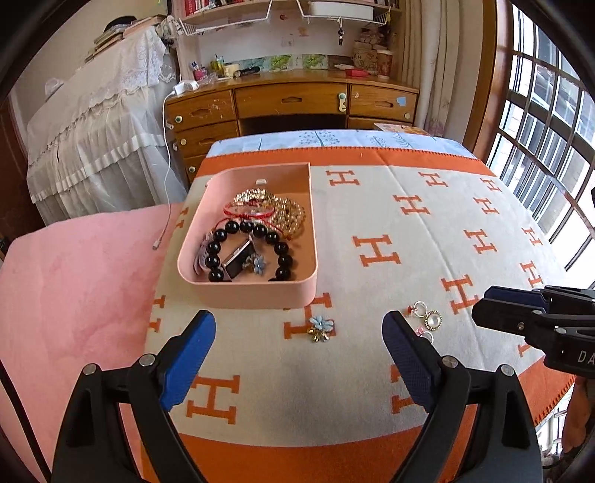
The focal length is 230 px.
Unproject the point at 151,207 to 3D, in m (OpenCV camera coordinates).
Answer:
(-0.410, -0.127, 0.549)

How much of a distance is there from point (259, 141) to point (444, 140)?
498mm

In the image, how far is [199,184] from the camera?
35.1cm

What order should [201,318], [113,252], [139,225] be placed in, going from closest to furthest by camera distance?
[201,318] → [113,252] → [139,225]

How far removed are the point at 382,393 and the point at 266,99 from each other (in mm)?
1051

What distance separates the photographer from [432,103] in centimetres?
76.3

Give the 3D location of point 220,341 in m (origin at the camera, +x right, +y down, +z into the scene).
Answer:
(-0.069, 0.082, 0.190)

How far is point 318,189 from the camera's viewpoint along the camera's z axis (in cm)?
32.4

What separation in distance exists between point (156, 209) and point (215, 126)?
1.974ft

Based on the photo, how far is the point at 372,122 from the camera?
89.8 centimetres

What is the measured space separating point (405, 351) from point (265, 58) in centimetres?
157.5

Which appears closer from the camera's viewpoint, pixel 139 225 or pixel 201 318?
pixel 201 318

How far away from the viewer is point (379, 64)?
821 millimetres

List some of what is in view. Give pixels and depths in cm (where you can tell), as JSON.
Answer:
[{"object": "blue flower earring", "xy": [321, 327], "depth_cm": 18.9}, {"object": "black bead bracelet", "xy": [219, 238]}, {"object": "white charger cable", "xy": [157, 243]}, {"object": "pink tray", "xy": [260, 297], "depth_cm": 19.1}, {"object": "pearl earring", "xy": [433, 320], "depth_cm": 18.8}, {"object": "barred window", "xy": [539, 149]}]

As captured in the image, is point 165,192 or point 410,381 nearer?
point 410,381

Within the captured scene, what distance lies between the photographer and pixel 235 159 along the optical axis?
0.398 m

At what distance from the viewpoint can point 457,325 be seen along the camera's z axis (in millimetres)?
181

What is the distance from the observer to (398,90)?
756 mm
